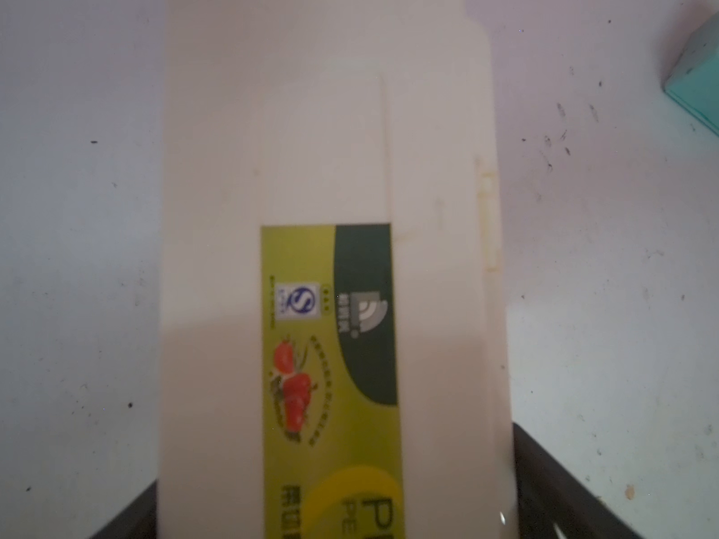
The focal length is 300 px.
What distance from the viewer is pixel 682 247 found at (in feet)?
0.65

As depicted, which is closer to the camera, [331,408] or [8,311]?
[331,408]

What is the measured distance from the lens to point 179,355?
66mm

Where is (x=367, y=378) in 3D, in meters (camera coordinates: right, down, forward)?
(0.002, 0.022, 0.066)

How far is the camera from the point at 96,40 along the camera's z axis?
7.39 inches

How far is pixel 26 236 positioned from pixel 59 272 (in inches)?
1.03

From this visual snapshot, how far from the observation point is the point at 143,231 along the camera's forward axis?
175 mm

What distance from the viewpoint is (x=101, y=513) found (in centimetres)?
15.6

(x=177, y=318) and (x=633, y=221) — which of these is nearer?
(x=177, y=318)

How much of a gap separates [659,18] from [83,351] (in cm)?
43.6

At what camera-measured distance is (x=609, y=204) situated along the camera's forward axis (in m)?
0.20

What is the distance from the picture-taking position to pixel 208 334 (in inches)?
2.61

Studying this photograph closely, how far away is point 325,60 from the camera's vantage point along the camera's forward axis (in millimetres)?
72

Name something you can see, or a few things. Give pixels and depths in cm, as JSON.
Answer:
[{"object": "box", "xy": [321, 139], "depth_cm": 7.0}]

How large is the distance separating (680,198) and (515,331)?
0.15 metres

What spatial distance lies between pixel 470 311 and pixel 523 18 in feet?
0.81

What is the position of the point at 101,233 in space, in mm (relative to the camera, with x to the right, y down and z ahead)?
(-144, -19, 173)

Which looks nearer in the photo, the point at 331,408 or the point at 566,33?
the point at 331,408
